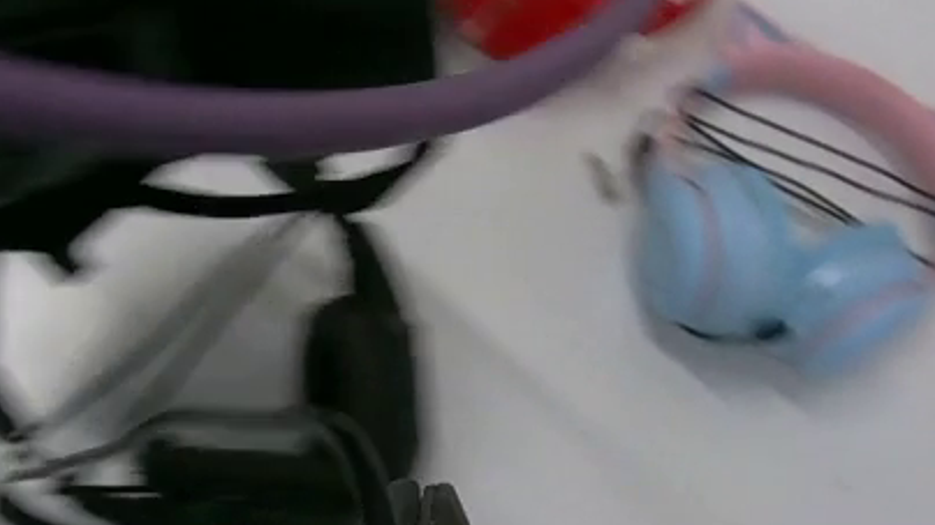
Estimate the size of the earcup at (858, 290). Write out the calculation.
Physical span: about 7.7 cm
Edge pixels: (777, 351), (911, 252)
Apparent span = sqrt((911 - 777)^2 + (351 - 252)^2) = 167 px
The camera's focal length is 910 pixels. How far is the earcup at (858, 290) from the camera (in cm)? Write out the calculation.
Depth = focal length * physical span / apparent span = 910 * 7.7 / 167 = 42.0 cm
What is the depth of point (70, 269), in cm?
27.1
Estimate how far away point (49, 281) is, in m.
0.428
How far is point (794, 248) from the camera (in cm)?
41.7
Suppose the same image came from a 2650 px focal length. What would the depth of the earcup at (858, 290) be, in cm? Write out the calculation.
Depth = focal length * physical span / apparent span = 2650 * 7.7 / 167 = 122.2 cm
